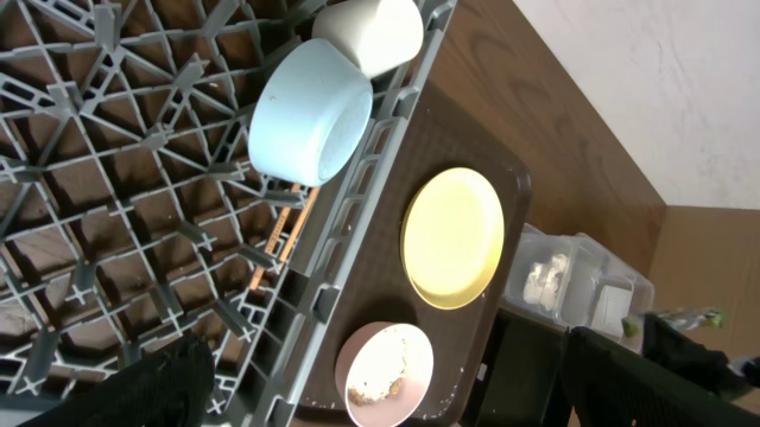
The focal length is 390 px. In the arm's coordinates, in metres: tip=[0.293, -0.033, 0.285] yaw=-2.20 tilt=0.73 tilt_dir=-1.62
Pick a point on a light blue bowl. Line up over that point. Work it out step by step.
Light blue bowl: pixel (310, 119)
Going straight down, the gripper lands at: (178, 231)
Error right in the picture ≈ 0.066 m
Error up in the picture ≈ 0.085 m
Picture right, in the arm's axes = (cos(yaw), sin(yaw)) = (cos(-2.20), sin(-2.20)) = (-0.589, -0.808)
Picture up, in the arm's axes = (-sin(yaw), cos(yaw)) = (0.808, -0.589)
Move = error right × picture right + error up × picture up = 0.066 × (-0.589, -0.808) + 0.085 × (0.808, -0.589) = (0.030, -0.103) m
Target = tip + move = (0.293, -0.033) + (0.030, -0.103) = (0.323, -0.136) m
Length of the move = √(0.030² + (-0.103)²) = 0.107 m
Lined up before moving (within 0.02 m)? 0.107 ≥ 0.02, so no
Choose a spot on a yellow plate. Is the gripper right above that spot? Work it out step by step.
Yellow plate: pixel (453, 230)
Going straight down, the gripper lands at: (178, 231)
Error right in the picture ≈ 0.330 m
Error up in the picture ≈ -0.020 m
Picture right, in the arm's axes = (cos(yaw), sin(yaw)) = (cos(-2.20), sin(-2.20)) = (-0.589, -0.808)
Picture up, in the arm's axes = (-sin(yaw), cos(yaw)) = (0.808, -0.589)
Move = error right × picture right + error up × picture up = 0.330 × (-0.589, -0.808) + (-0.020) × (0.808, -0.589) = (-0.211, -0.255) m
Target = tip + move = (0.293, -0.033) + (-0.211, -0.255) = (0.082, -0.288) m
Length of the move = √((-0.211)² + (-0.255)²) = 0.331 m
Lined up (within 0.02 m)? 0.331 ≥ 0.02, so no
